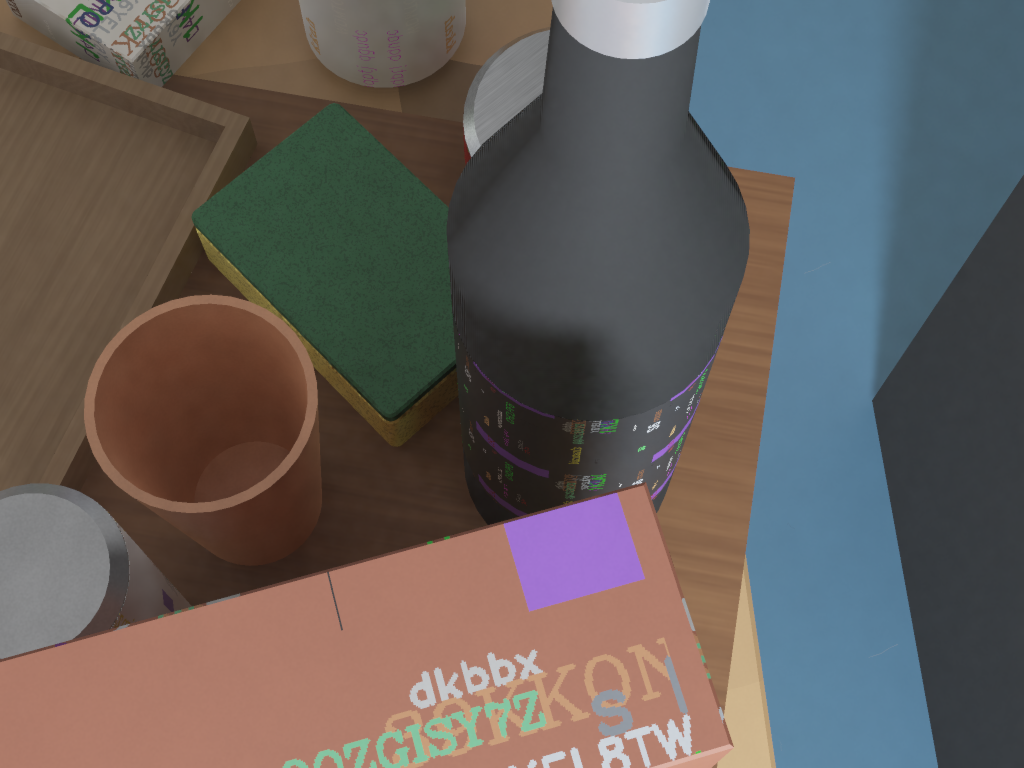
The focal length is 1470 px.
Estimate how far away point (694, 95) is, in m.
1.509
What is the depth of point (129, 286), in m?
0.563
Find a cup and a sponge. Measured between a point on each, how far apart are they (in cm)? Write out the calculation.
Cup: at (212, 425), depth ≈ 51.9 cm
Sponge: at (346, 266), depth ≈ 53.2 cm
Gap across the image ≈ 7.3 cm
Depth gap = 53.2 − 51.9 = 1.3 cm
Distance = √(gap across the image² + depth gap²) = √(7.3² + 1.3²) = 7.4 cm
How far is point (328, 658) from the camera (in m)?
0.293
